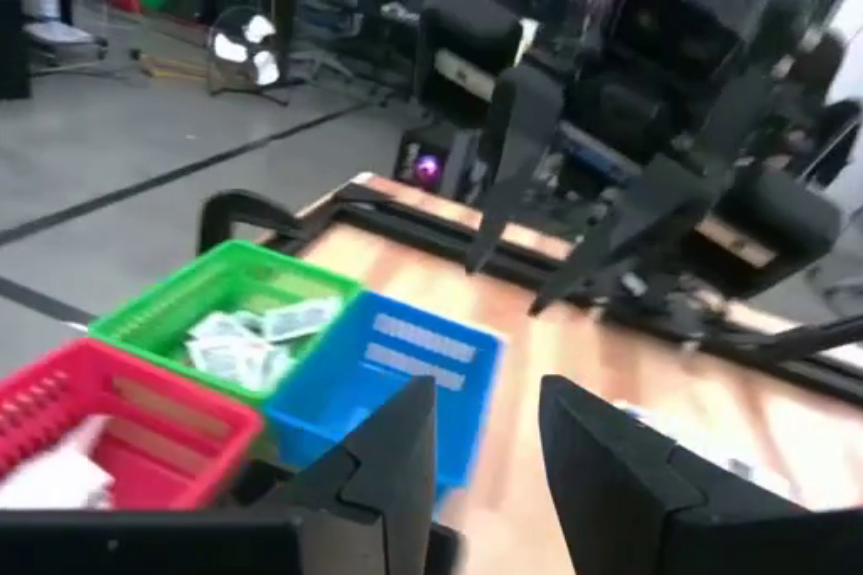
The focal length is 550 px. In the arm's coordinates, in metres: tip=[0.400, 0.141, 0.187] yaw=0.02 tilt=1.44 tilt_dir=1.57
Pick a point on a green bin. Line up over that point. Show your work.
Green bin: pixel (245, 334)
Where the gripper would land: below the image
Gap right in the image ≈ -0.123 m
Gap up in the image ≈ 0.251 m
Image right, in the arm's axes = (cos(yaw), sin(yaw)) = (cos(0.02), sin(0.02)) = (1.000, 0.020)
Image up, in the arm's axes = (-sin(yaw), cos(yaw)) = (-0.020, 1.000)
Move = gap right × image right + gap up × image up = -0.123 × (1.000, 0.020) + 0.251 × (-0.020, 1.000) = (-0.128, 0.249) m
New position = tip + move = (0.400, 0.141) + (-0.128, 0.249) = (0.272, 0.390) m
Length of the move = √((-0.128)² + 0.249²) = 0.280 m
Lined up already (within 0.02 m)? 0.280 ≥ 0.02, so no
